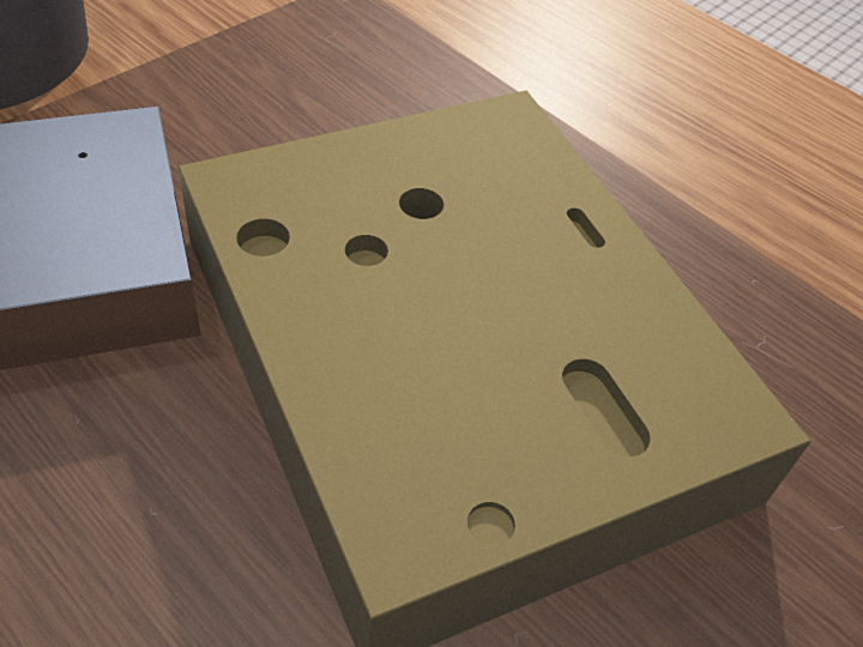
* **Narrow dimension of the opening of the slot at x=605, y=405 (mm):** 19
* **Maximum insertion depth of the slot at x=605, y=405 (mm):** 8
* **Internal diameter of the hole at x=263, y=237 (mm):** 22
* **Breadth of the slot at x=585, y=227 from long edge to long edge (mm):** 8
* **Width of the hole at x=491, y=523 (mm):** 16
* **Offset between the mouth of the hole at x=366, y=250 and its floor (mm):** 10
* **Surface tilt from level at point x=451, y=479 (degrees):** 0
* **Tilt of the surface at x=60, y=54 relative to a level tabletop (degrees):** 86
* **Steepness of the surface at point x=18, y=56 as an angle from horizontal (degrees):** 86
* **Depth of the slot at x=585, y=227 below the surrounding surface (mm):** 8
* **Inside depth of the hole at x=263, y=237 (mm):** 10
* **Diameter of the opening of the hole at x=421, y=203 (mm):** 19
